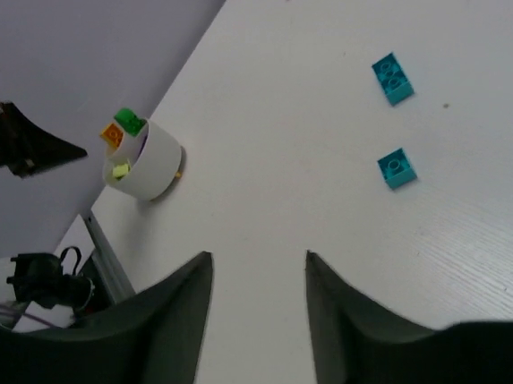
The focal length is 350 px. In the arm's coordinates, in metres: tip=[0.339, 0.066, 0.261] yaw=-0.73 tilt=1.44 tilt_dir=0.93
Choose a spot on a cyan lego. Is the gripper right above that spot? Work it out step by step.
Cyan lego: pixel (396, 85)
Where the gripper would land: (421, 347)
Gap right in the image ~ 0.039 m (as if seen from straight overhead; perspective puts the point's pixel left of the landing spot)
Gap up in the image ~ 0.301 m
Image right, in the arm's axes = (cos(yaw), sin(yaw)) = (cos(-0.73), sin(-0.73)) = (0.745, -0.667)
Image up, in the arm's axes = (-sin(yaw), cos(yaw)) = (0.667, 0.745)
Move = gap right * image right + gap up * image up = 0.039 * (0.745, -0.667) + 0.301 * (0.667, 0.745) = (0.230, 0.198) m
New position = tip + move = (0.339, 0.066) + (0.230, 0.198) = (0.569, 0.264) m
Length of the move = sqrt(0.230**2 + 0.198**2) = 0.303 m
Lined up (within 0.02 m)? 0.303 >= 0.02, so no
